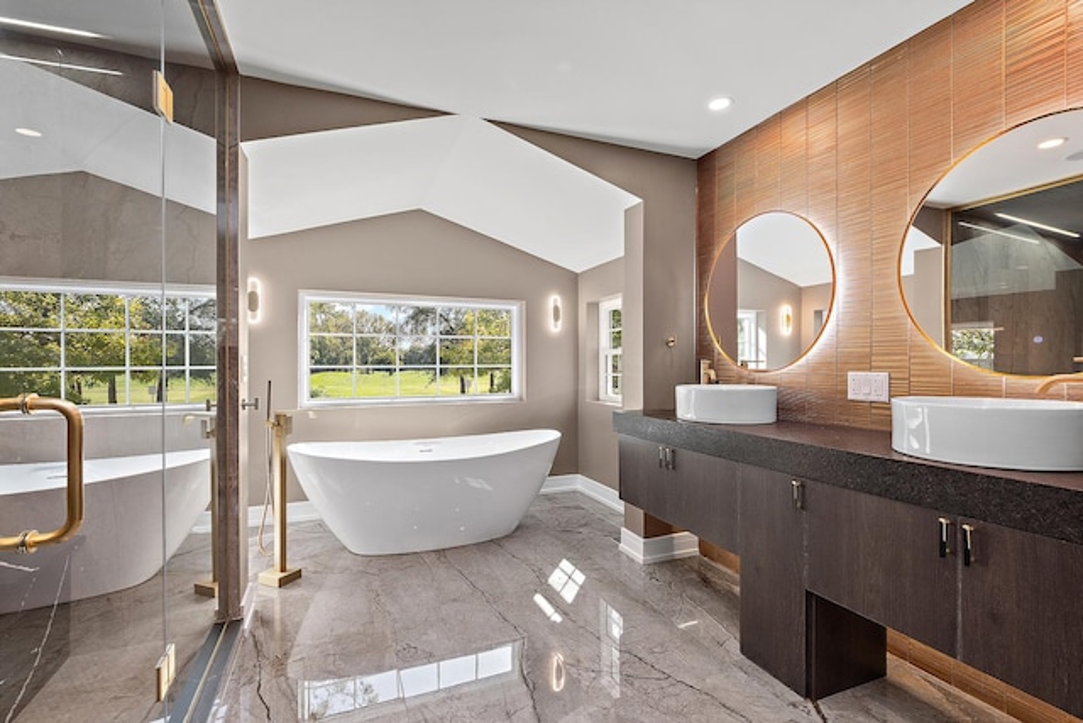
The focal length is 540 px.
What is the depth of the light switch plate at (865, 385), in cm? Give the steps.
Endpoints: (846, 387), (889, 387)
Actual size ~ 18.5 cm
Size in the image = 889 - 846 = 43 px
Distance from the camera = focal length * actual size / size in the image = 540 * 18.5 / 43 = 232.3 cm
